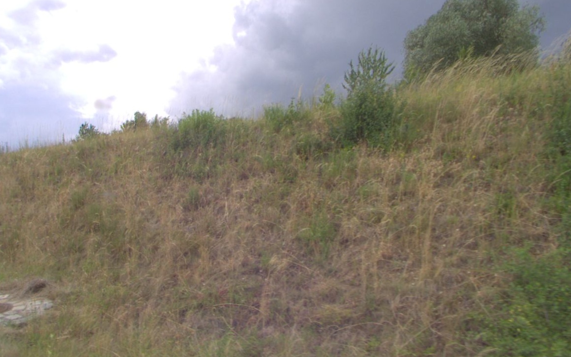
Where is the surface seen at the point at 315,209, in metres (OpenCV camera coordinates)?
(0.44, 0.45, 7.41)

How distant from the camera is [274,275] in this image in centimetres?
683

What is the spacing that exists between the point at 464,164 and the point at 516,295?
8.98ft

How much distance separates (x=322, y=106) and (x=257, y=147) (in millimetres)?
2829

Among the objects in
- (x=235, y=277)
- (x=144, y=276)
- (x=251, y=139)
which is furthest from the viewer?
(x=251, y=139)

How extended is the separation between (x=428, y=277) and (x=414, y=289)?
0.79 feet

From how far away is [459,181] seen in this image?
767cm

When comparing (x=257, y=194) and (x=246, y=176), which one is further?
(x=246, y=176)

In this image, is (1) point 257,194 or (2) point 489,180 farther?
(1) point 257,194

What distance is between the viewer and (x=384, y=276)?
6.41 metres

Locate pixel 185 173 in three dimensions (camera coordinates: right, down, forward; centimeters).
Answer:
(-212, -12, 1005)

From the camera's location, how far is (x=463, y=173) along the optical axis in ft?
25.5

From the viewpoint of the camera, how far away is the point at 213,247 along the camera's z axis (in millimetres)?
7582

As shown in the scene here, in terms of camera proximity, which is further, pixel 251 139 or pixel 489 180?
pixel 251 139

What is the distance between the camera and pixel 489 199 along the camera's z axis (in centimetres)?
706

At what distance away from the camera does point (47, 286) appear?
7.27 meters

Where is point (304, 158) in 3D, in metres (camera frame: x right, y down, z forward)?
(0.32, -0.35, 9.17)

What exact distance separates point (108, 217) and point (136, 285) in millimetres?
2210

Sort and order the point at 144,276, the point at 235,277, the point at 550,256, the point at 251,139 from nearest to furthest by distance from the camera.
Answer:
the point at 550,256
the point at 235,277
the point at 144,276
the point at 251,139

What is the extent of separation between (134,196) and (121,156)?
2.65 m

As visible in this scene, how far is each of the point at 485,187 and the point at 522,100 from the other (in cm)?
264

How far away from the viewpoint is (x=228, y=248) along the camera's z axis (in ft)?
25.1

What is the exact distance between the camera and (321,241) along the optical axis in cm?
713
